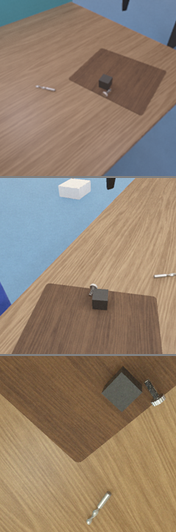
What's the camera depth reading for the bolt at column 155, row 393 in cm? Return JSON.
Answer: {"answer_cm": 41.1}
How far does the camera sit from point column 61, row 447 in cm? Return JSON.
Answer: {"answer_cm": 50.1}
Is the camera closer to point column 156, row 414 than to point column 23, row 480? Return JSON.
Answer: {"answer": true}
